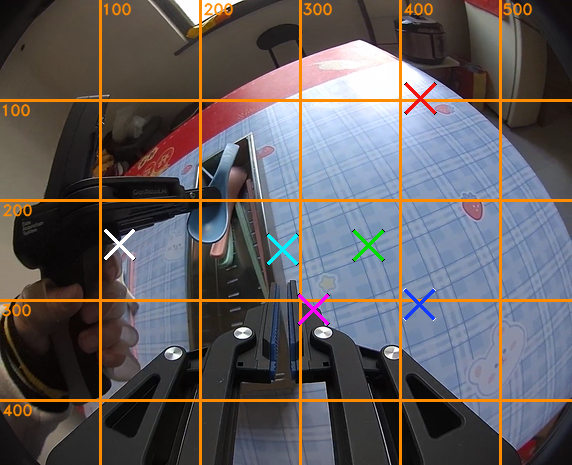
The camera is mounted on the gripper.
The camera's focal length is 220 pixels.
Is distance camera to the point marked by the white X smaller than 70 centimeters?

yes

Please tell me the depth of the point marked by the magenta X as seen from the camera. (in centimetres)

approximately 9.5 centimeters

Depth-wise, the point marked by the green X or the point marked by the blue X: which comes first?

the point marked by the blue X

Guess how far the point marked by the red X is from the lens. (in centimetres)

approximately 22.5 centimeters

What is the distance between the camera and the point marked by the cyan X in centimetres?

approximately 22.0 centimeters

